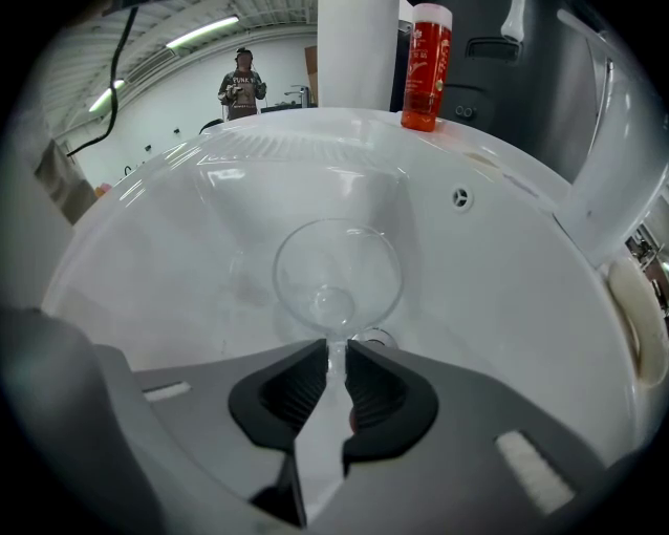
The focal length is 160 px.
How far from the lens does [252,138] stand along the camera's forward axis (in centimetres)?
24.8

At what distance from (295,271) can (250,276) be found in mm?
59

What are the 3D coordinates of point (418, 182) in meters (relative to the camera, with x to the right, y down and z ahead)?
(0.107, -0.108, 0.170)

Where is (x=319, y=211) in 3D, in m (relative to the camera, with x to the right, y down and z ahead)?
(-0.021, -0.077, 0.208)

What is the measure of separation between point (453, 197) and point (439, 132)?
0.542ft

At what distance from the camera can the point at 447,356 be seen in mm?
124

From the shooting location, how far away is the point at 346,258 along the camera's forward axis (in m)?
0.20

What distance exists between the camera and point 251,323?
16.6 centimetres

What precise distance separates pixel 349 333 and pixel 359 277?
0.07 metres

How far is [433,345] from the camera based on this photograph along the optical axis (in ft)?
0.46

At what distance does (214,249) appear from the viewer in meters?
0.19

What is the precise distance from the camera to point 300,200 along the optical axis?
0.20m

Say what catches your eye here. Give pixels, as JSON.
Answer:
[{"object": "clear stemmed glass cup", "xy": [337, 277]}]

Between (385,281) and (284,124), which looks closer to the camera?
(385,281)

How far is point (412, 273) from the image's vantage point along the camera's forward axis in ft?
0.60

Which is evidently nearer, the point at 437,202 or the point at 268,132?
the point at 437,202

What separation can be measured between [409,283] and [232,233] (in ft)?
0.80

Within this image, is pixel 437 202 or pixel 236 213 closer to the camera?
pixel 437 202
